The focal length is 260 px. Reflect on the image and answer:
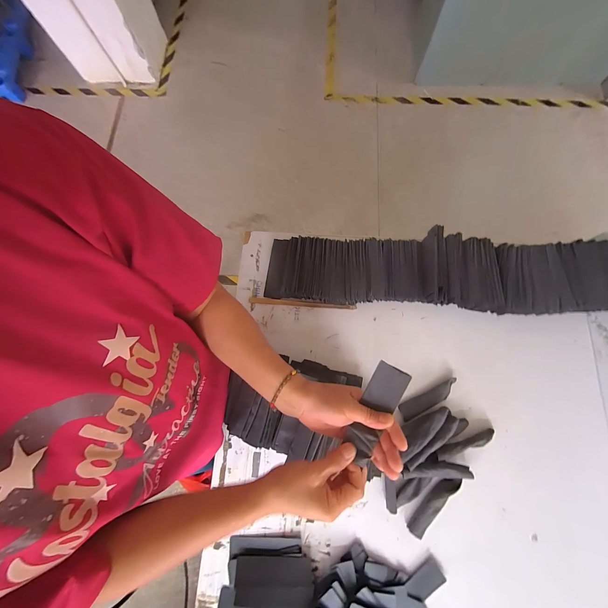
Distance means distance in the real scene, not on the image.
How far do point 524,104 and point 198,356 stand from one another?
2661mm

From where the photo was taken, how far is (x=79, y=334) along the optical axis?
0.662ft

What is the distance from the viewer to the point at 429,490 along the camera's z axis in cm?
55.2

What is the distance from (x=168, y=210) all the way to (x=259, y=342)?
20.5 centimetres

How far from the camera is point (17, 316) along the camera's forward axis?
169mm

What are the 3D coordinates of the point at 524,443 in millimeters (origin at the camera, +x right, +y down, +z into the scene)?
(492, 310, 590)

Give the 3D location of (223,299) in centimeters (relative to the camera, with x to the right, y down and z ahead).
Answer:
(-12.0, -0.7, 39.4)

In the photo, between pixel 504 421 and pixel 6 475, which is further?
pixel 504 421

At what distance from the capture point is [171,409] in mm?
303

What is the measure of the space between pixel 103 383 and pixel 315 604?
2.042ft

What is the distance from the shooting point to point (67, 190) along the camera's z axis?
0.603ft

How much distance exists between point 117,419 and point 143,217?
0.188 meters

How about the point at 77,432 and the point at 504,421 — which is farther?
the point at 504,421

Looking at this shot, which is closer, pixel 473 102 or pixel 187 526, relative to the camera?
pixel 187 526

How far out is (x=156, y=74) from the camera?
1872 millimetres

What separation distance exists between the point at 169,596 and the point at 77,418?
5.247 feet

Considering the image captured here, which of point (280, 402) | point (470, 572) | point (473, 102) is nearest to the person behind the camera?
point (280, 402)

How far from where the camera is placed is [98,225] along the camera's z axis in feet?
0.663

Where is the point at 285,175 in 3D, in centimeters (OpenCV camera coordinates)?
(-14.1, -95.7, 197.0)

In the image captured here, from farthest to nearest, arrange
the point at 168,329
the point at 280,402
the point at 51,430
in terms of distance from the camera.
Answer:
1. the point at 280,402
2. the point at 168,329
3. the point at 51,430

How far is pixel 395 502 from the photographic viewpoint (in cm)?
54.2

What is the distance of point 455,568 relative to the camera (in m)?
0.534

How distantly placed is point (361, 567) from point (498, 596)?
0.268m
